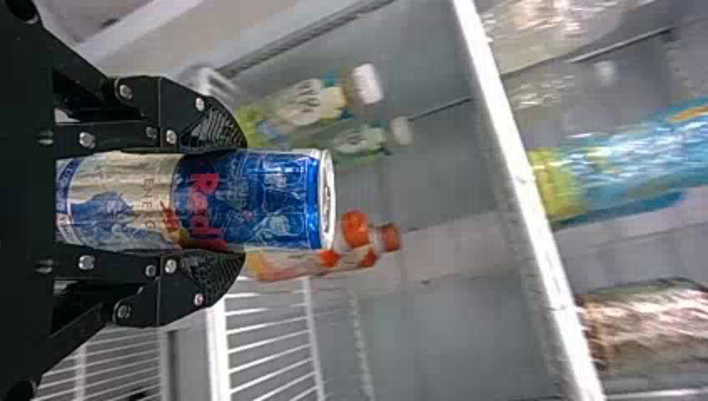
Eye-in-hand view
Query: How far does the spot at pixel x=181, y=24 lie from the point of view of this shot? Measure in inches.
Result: That's 14.3 inches.
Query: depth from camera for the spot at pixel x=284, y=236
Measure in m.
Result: About 0.162 meters.
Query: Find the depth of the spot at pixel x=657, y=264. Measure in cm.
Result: Roughly 50.1 centimeters from the viewpoint.
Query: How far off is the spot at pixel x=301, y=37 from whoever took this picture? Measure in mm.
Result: That's 403 millimeters.
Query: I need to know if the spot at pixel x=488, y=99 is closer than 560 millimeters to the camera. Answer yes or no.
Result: yes
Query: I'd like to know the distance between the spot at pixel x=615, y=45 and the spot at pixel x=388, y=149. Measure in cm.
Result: Close to 38.0 centimeters.
